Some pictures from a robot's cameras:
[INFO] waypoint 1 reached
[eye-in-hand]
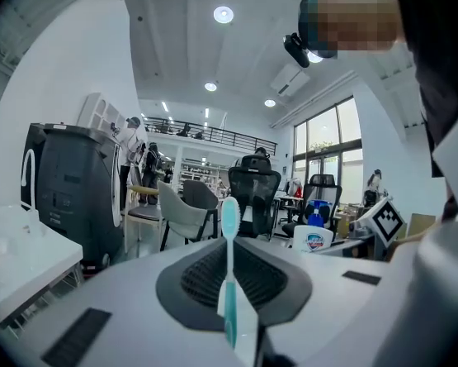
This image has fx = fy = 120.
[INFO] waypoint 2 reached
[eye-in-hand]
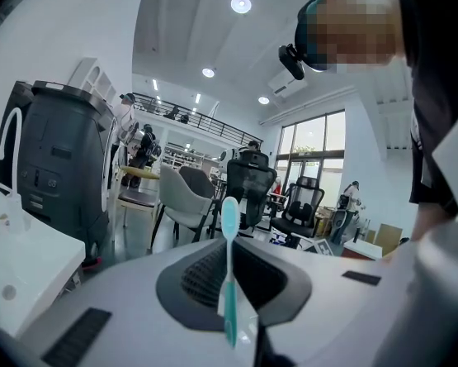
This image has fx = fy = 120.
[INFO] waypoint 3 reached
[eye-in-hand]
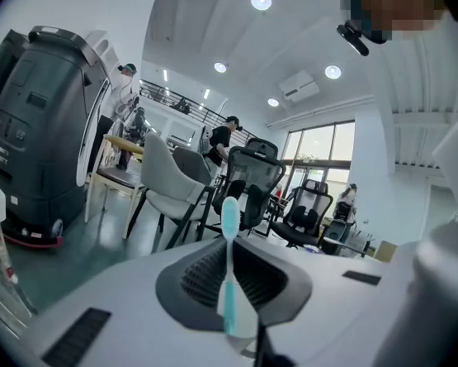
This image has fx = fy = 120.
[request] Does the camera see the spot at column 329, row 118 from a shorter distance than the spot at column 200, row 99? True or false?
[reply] true
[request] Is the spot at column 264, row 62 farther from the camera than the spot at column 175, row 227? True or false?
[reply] true
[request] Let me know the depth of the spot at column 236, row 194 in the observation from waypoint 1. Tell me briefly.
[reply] Depth: 1.29 m.
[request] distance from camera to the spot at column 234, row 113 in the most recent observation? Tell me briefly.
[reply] Roughly 5.40 m from the viewpoint.
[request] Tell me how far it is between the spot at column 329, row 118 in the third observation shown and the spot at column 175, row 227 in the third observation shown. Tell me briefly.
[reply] Just about 5.83 m.
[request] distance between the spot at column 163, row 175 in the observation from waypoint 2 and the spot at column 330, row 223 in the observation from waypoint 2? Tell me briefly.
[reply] Just about 3.97 m.
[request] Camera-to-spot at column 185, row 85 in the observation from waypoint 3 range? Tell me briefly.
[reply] Looks like 4.57 m.
